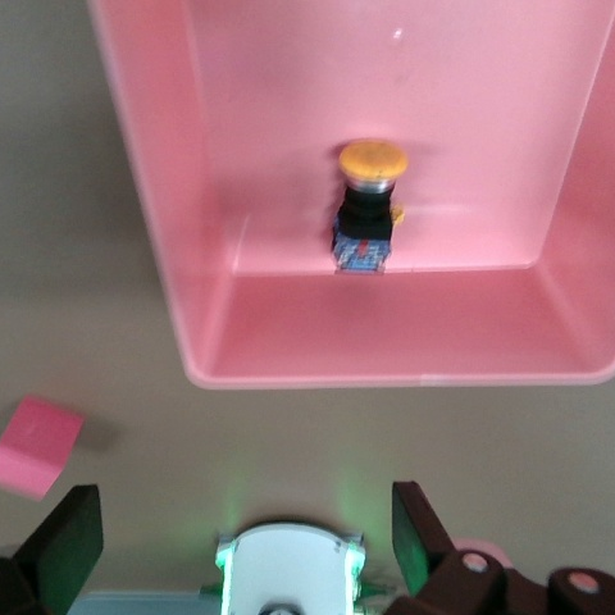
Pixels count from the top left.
1. Is the pink cube at (32, 443) small enough across to fit between gripper fingers set to 3 cm? Yes or no?
no
2. relative to the button, is the pink cube at (32, 443) left or right in the picture?
left
3. to bring the pink cube at (32, 443) to the button, closer to camera or farther from camera?
closer
